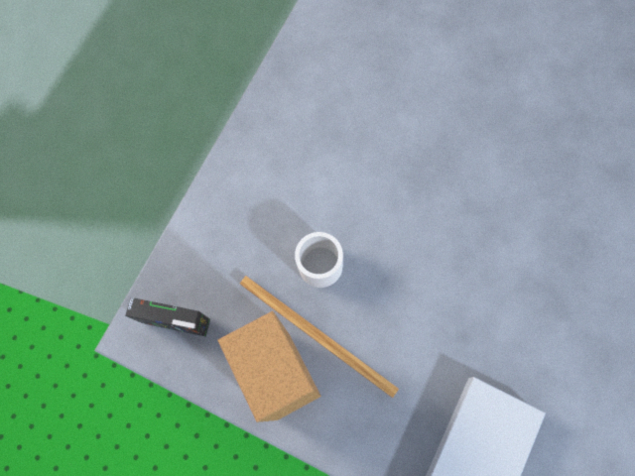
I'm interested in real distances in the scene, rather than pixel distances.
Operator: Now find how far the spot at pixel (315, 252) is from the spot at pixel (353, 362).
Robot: 11.0cm
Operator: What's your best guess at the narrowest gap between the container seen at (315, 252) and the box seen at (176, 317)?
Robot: 9.3cm
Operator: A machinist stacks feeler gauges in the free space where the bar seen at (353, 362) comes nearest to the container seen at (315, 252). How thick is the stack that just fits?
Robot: 2.9cm
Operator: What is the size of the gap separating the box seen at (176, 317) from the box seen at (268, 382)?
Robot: 4.3cm
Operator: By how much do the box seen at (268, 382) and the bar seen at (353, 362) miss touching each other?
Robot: 0.9cm
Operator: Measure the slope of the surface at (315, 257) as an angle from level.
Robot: 0°
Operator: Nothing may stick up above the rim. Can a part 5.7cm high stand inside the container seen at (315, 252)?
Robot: Nope
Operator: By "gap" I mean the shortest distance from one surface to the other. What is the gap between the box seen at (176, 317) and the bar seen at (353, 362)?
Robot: 4.2cm
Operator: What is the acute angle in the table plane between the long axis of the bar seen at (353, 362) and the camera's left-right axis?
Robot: 37°
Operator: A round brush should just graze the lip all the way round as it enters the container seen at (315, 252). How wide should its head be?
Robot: 3.5cm
